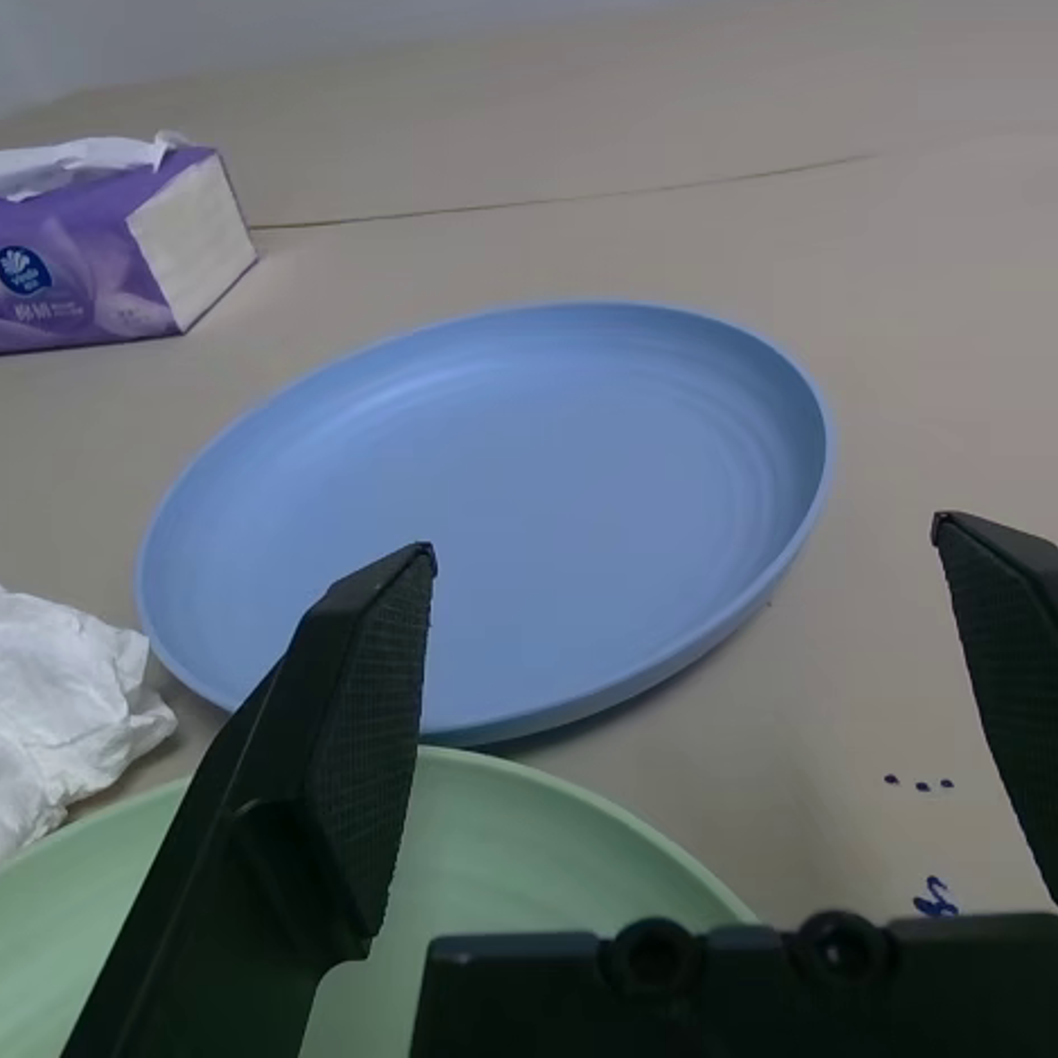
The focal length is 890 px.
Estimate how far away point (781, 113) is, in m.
0.54
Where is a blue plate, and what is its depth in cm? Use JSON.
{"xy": [612, 465], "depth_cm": 27.1}
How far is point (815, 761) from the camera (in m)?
0.19
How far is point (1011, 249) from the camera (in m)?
0.35
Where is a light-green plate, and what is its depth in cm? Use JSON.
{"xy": [510, 849], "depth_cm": 17.0}
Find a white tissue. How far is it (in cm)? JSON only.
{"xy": [59, 713], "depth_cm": 18.6}
